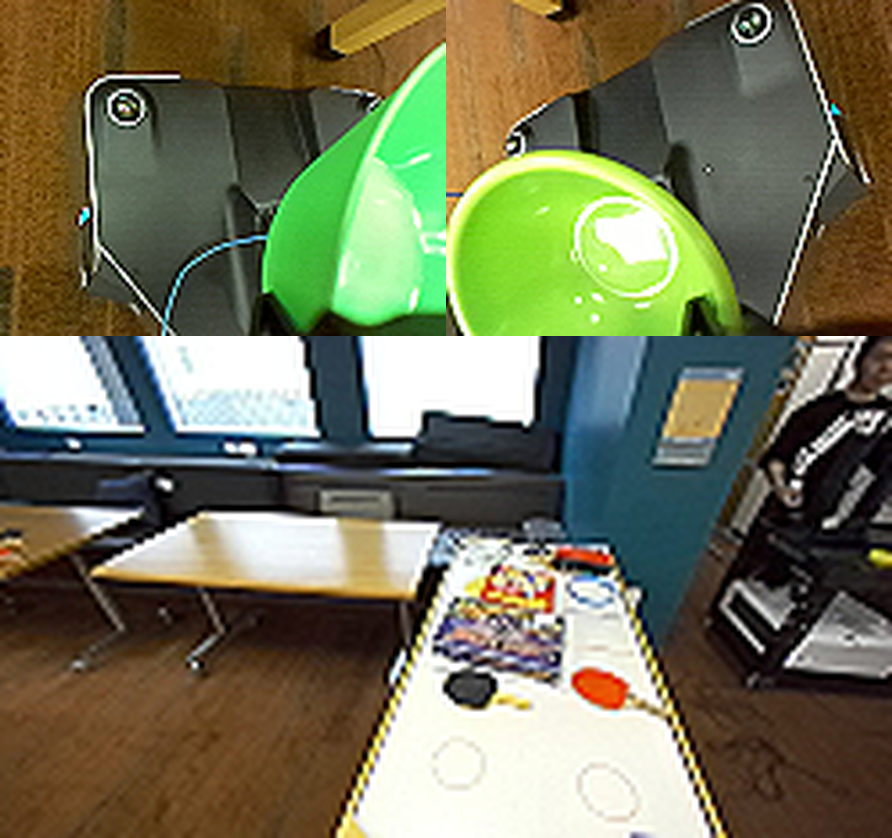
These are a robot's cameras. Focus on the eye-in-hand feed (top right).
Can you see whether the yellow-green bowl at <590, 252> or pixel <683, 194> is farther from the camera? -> pixel <683, 194>
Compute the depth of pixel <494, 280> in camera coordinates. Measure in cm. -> 14.4
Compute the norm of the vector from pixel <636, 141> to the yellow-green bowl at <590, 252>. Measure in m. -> 0.427
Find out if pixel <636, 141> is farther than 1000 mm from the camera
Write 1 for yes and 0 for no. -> 0
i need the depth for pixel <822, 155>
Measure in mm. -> 404
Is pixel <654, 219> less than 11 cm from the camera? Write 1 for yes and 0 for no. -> 0
